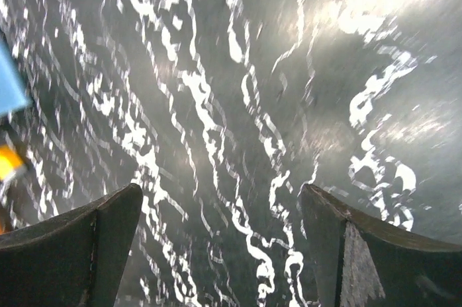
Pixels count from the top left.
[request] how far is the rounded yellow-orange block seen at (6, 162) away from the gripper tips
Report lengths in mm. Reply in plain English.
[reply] Straight-line range from the fingertips to the rounded yellow-orange block seen at (6, 162): 448 mm.
